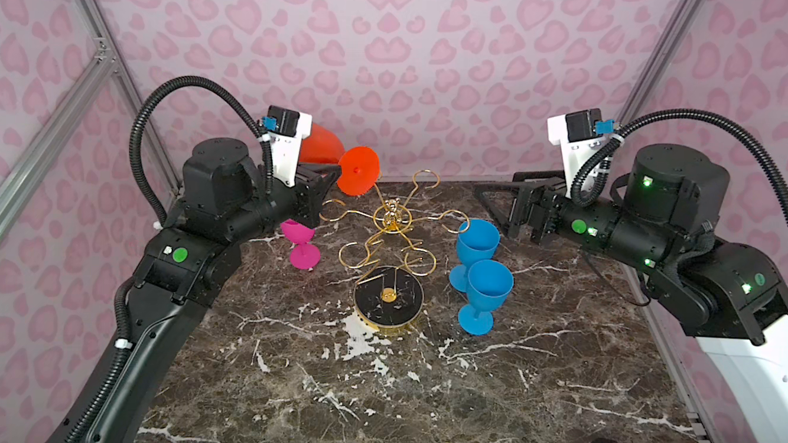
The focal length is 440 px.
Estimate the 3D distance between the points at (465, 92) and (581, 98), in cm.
28.6
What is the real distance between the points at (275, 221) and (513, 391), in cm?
61.6
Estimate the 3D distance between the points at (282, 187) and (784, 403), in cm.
51.7
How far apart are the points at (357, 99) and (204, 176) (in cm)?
71.0
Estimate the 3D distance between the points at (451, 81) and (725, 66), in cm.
51.9
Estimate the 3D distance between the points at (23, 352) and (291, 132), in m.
0.622
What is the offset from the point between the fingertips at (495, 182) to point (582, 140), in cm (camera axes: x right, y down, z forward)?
5.8, -3.5, -10.9
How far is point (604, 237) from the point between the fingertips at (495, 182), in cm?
15.4
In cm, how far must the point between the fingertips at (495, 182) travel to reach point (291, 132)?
26.6
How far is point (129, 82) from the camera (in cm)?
100.2
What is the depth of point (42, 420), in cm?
77.6
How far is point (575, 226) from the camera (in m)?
0.476
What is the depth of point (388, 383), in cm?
87.6
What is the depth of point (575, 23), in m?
0.935
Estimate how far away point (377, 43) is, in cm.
96.9
